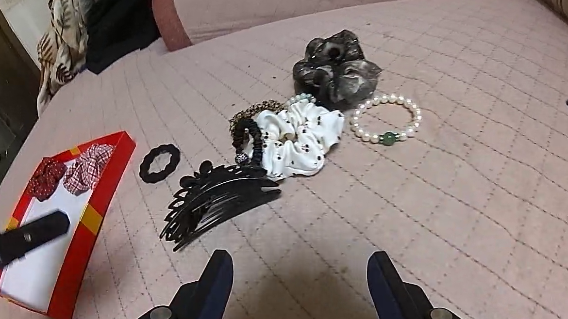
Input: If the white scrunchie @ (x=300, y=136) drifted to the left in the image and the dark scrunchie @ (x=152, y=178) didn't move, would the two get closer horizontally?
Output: Yes.
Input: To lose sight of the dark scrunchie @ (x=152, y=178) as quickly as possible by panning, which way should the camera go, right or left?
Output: Right.
